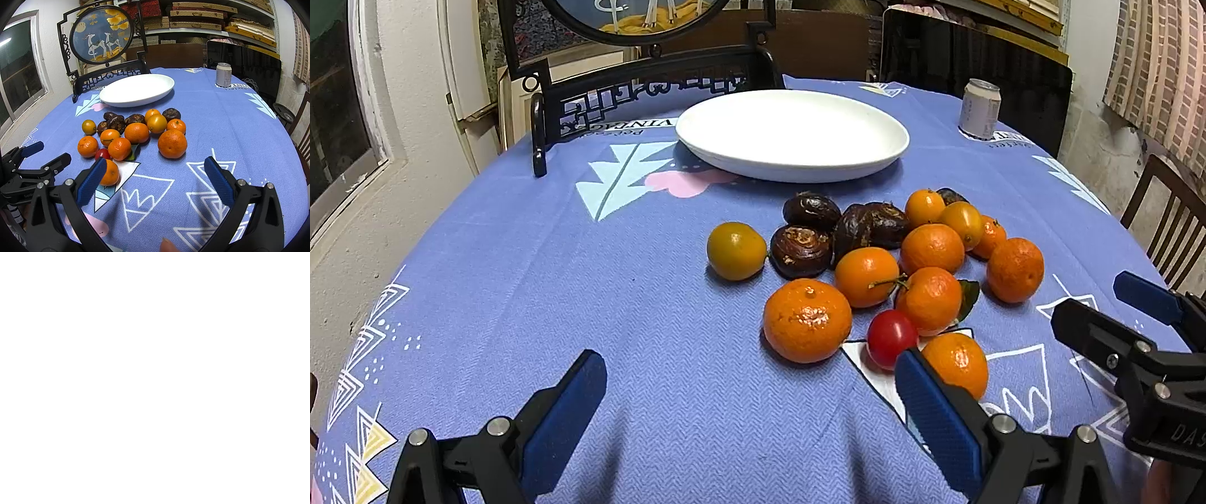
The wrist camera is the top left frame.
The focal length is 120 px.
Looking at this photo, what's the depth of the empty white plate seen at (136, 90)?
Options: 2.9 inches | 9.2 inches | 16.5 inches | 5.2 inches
16.5 inches
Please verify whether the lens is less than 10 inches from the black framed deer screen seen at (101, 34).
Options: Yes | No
No
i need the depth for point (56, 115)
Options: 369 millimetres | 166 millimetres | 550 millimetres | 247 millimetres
369 millimetres
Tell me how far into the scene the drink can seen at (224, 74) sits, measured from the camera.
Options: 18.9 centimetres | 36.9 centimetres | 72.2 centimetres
36.9 centimetres
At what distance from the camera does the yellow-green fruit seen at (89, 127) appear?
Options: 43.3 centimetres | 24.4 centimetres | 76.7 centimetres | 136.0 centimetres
24.4 centimetres
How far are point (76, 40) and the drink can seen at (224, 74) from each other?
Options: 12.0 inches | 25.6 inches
25.6 inches
